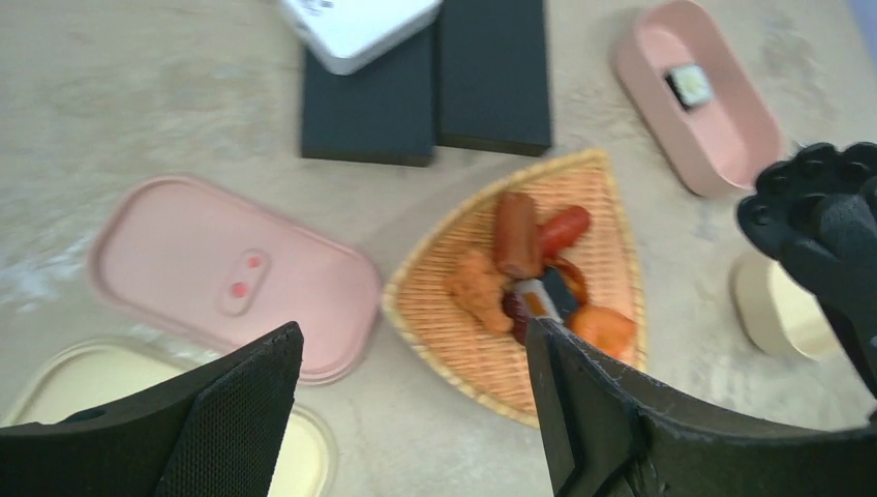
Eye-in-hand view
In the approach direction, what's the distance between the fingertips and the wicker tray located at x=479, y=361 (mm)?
~75 millimeters.

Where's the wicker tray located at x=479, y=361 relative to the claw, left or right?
Right.

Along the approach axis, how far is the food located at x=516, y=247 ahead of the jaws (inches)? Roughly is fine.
~5 inches.

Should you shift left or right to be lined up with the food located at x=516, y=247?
Right.

